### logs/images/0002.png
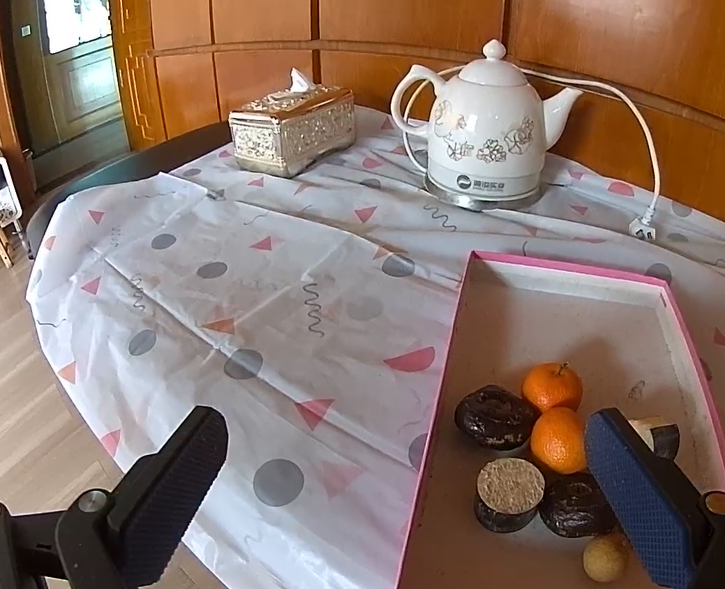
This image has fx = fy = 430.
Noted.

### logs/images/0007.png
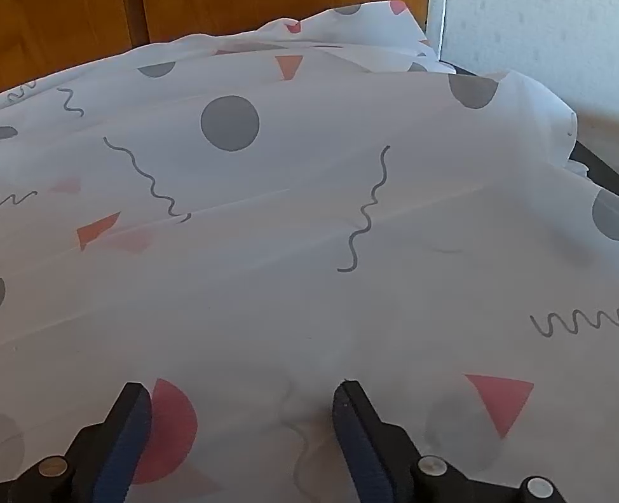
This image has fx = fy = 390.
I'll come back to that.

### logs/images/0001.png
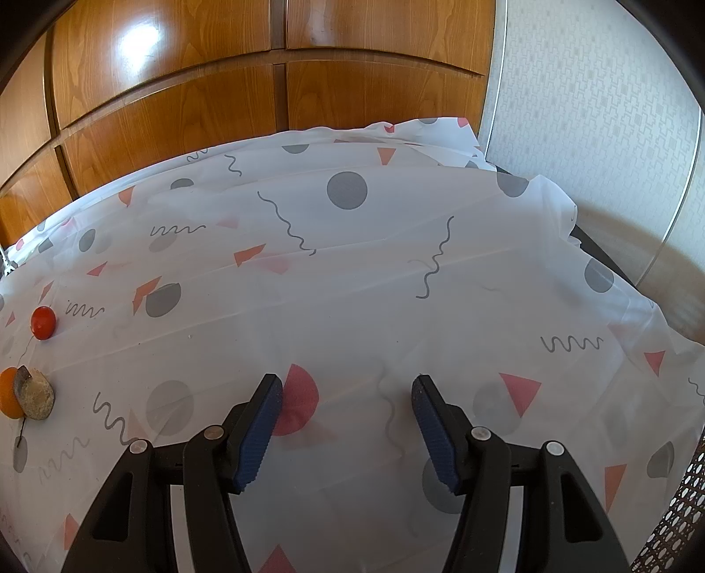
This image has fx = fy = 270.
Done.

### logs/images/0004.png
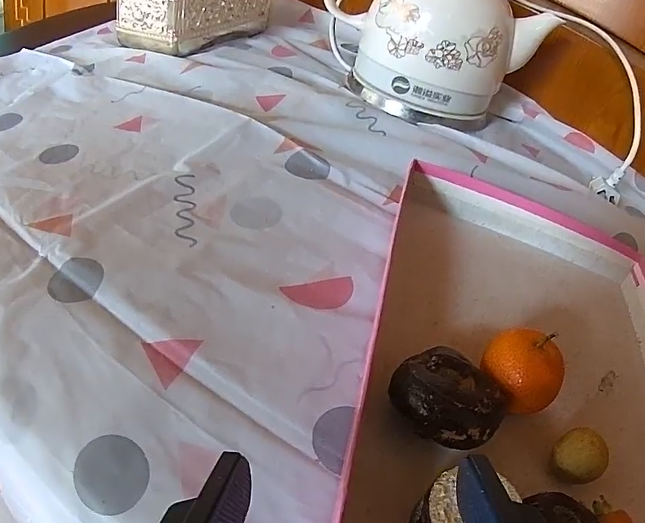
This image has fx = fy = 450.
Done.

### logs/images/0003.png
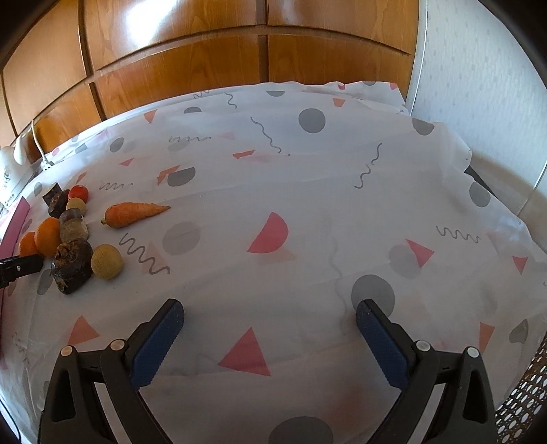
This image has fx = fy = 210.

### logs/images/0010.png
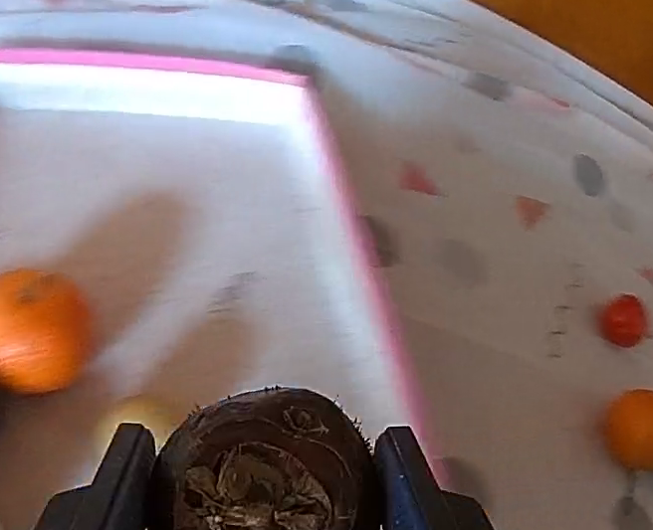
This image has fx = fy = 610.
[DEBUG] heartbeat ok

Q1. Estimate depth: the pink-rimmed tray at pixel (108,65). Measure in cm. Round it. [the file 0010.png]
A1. Roughly 26 centimeters

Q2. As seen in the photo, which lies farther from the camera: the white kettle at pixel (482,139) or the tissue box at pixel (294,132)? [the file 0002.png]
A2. The tissue box

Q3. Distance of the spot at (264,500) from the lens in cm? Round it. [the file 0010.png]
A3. Roughly 10 centimeters

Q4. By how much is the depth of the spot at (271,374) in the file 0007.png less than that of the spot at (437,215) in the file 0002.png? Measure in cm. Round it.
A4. 33 centimeters

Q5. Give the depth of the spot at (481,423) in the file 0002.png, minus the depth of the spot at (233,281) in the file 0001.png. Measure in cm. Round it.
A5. 5 centimeters

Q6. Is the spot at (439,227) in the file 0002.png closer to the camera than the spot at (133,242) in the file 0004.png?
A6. No

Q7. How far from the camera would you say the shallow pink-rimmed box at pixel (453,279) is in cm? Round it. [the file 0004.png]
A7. Roughly 24 centimeters

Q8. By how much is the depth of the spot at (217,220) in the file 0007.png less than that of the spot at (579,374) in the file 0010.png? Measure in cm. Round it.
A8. 11 centimeters

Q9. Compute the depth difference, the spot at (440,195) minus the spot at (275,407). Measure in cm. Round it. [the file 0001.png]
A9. Roughly 8 centimeters

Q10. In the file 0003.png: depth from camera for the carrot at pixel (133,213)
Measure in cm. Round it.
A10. Roughly 15 centimeters

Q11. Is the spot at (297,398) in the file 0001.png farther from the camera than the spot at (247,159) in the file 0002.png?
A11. No

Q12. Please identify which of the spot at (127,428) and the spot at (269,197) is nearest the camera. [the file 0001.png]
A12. The spot at (127,428)

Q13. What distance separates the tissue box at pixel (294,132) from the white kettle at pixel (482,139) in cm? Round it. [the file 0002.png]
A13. Roughly 26 centimeters

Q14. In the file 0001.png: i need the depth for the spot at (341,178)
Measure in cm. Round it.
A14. Roughly 19 centimeters

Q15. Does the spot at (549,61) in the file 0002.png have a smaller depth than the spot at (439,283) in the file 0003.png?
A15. No

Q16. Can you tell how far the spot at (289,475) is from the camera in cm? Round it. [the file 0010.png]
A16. Roughly 10 centimeters

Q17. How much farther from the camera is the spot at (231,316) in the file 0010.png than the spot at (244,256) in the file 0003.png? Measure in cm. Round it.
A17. 9 centimeters

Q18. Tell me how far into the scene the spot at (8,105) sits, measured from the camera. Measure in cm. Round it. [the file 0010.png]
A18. Roughly 25 centimeters

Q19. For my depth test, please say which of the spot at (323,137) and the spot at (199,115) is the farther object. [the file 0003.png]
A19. The spot at (199,115)

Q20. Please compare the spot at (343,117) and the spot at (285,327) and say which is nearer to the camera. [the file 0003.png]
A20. The spot at (285,327)

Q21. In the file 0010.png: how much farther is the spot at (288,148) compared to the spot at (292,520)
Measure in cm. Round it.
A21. Roughly 19 centimeters

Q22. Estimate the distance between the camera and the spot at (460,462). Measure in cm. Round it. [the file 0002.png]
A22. Roughly 23 centimeters

